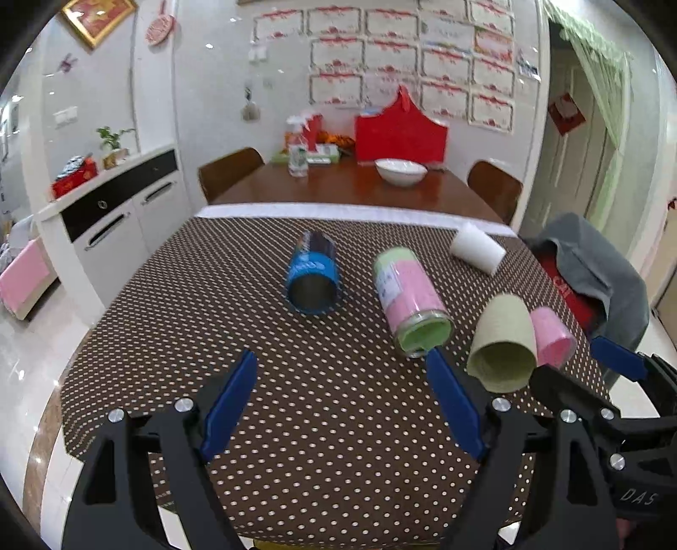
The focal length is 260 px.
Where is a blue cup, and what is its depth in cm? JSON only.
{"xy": [312, 274], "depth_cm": 30.3}
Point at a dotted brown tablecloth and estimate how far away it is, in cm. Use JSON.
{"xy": [339, 444], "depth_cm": 20.6}
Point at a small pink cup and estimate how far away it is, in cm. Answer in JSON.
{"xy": [550, 336], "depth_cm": 23.0}
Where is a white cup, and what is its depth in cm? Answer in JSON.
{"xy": [477, 251], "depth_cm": 39.4}
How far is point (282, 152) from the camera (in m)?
1.124
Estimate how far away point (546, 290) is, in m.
0.376
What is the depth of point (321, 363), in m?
0.279
